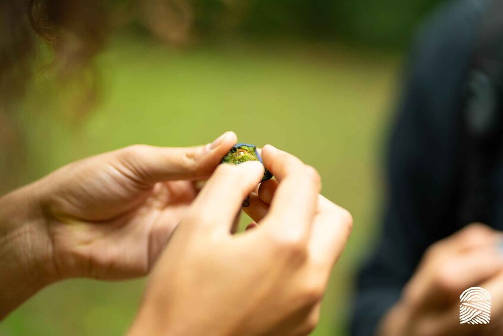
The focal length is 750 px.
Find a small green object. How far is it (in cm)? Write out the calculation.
Location: (245, 156)
Endpoints: (230, 149), (272, 174)
Size in the image = √((272 − 230)² + (174 − 149)²) = 49 px
Real size ≈ 2.3 cm
Depth = focal length × real size ÷ size in the image = 750 × 2.3 ÷ 49 = 35.2 cm
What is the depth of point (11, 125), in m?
0.410
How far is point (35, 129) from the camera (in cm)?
43.6
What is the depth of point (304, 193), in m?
0.311
